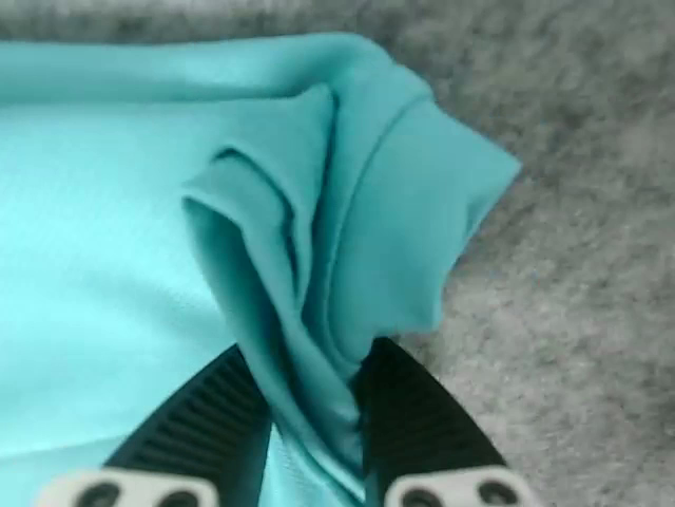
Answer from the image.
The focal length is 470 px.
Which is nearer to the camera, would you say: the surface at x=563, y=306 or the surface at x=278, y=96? The surface at x=278, y=96.
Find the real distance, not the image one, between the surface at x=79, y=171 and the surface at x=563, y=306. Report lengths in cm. About 11.8 cm.
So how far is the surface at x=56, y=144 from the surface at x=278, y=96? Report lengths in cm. About 4.5 cm.
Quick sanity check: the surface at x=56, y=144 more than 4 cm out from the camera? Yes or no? Yes.
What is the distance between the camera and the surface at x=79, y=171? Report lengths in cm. About 9.7 cm.
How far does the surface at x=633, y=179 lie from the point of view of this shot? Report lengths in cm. About 10.4 cm.
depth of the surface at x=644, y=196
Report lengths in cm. About 10.6 cm.
